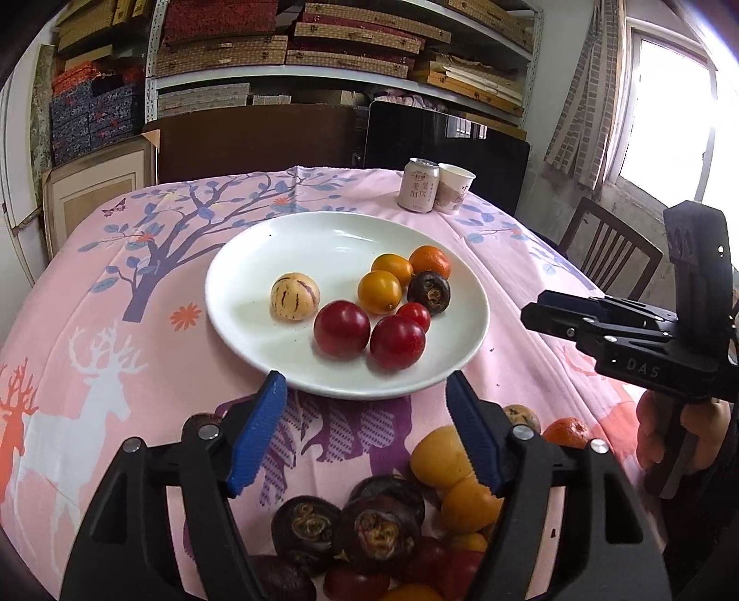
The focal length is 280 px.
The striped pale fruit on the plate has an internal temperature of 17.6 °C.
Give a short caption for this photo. Gripper above fruit on a patterned table
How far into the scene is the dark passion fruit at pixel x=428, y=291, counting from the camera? roughly 249 millimeters
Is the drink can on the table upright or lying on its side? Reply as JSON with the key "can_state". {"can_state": "upright"}
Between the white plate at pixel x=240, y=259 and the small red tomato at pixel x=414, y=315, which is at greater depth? the white plate
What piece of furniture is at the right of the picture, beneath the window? A dark wooden chair
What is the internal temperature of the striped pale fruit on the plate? The striped pale fruit on the plate has an internal temperature of 17.6 °C.
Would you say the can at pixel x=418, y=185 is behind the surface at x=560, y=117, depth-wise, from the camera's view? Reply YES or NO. NO
